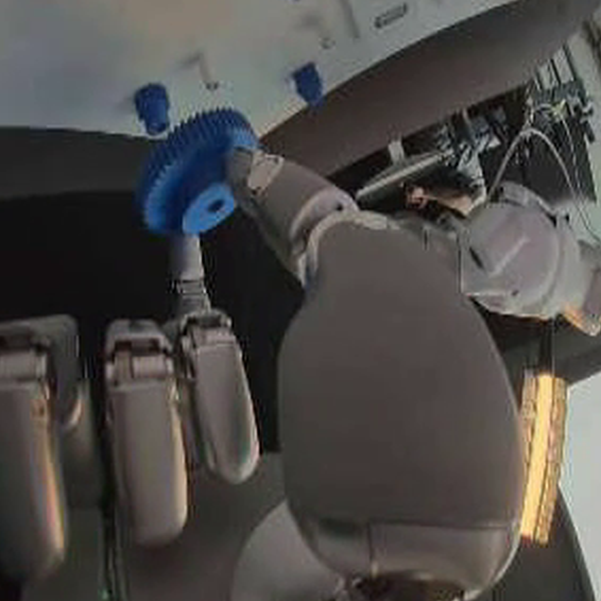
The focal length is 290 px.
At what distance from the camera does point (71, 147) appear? 14.9 centimetres
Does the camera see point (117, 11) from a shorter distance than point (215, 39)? yes
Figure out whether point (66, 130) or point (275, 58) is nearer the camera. point (66, 130)
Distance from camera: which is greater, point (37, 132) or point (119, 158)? point (119, 158)
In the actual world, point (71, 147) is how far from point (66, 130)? 2.1 centimetres
